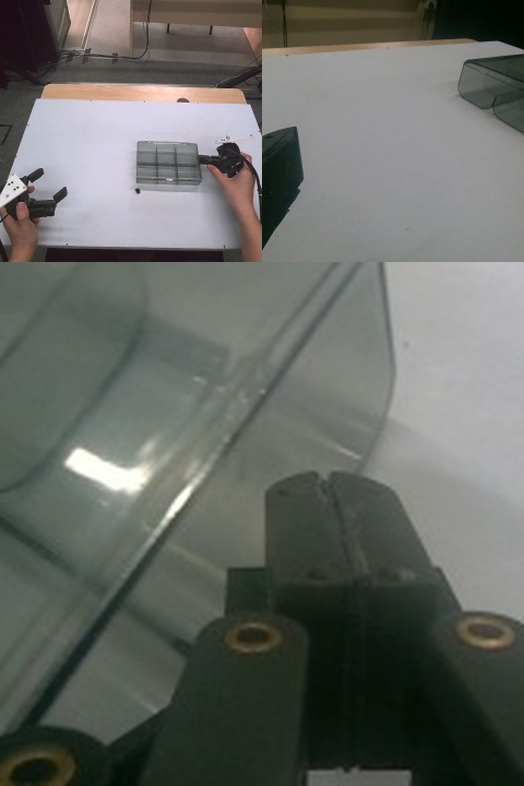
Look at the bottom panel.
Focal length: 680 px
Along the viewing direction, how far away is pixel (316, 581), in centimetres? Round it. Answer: 8 centimetres
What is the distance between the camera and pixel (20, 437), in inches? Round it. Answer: 6 inches
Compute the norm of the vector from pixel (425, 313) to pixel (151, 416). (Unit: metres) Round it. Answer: 0.06 metres
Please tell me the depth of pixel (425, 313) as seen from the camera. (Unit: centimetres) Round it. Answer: 14 centimetres
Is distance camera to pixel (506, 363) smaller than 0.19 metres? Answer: Yes
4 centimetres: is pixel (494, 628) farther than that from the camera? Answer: Yes
